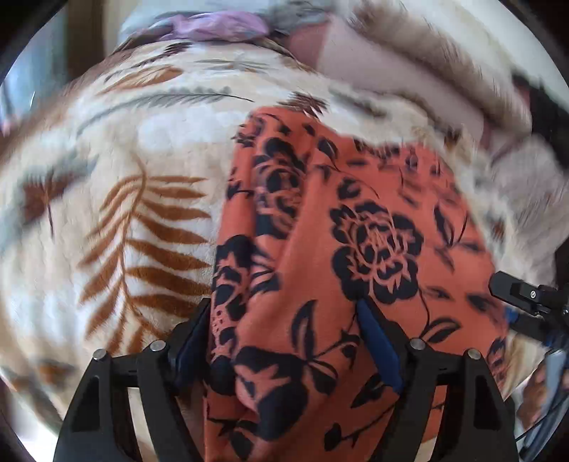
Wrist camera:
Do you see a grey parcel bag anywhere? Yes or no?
No.
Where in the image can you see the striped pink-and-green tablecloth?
I'd need a view that shows the striped pink-and-green tablecloth, and this one doesn't.
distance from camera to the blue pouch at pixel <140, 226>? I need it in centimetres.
I can't find the blue pouch in this picture.
